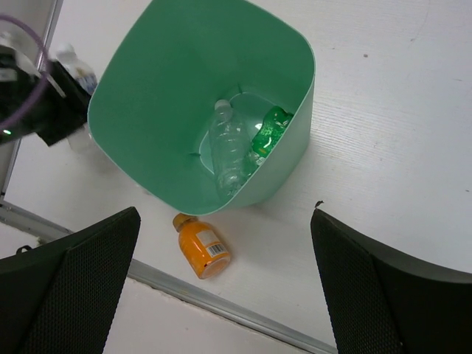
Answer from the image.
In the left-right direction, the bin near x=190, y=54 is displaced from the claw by 6 cm to the left.
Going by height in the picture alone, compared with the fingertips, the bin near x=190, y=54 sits higher.
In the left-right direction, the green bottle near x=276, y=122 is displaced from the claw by 7 cm to the right.
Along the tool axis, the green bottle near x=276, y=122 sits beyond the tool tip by 27 cm.
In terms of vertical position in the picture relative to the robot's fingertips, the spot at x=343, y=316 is further down.
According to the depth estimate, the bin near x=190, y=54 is 39 cm from the camera.
